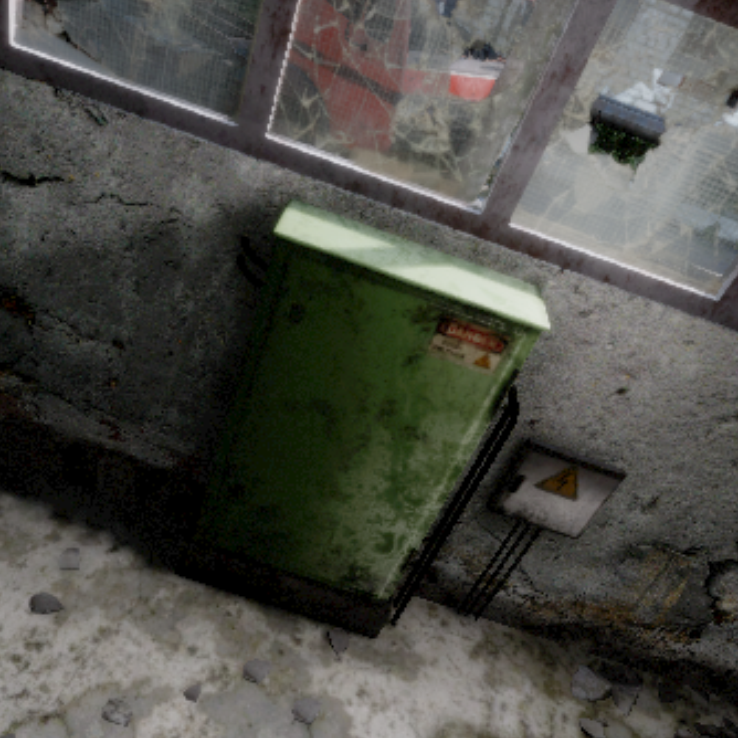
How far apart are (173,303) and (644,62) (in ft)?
82.1

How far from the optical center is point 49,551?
4.31m

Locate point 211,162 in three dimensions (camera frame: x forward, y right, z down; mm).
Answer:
(3649, -815, -1023)

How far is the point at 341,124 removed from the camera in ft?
28.7

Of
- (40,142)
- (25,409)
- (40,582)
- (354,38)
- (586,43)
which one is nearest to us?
(586,43)

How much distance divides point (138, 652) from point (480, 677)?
2.29 m

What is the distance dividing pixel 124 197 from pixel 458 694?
366cm

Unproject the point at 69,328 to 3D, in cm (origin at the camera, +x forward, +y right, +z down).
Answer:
(420, -183, -23)

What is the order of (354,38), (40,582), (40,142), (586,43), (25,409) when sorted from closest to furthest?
(586,43), (40,142), (40,582), (25,409), (354,38)

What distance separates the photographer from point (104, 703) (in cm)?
363

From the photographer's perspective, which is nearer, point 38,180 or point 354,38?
point 38,180

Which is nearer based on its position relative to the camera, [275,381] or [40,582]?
[275,381]

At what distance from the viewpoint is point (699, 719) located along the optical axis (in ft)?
16.6

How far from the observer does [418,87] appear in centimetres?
839

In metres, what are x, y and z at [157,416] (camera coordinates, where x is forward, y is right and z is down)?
(4.48, -1.38, 0.32)

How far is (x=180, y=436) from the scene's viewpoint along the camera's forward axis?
4.54 metres

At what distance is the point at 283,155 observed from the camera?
3648mm

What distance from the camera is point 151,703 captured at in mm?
3722

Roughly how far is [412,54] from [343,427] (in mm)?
5865

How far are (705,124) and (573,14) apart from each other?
25.6 m

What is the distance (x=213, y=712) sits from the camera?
3.81 meters

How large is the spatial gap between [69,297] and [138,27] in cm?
782

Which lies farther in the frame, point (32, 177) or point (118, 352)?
point (118, 352)
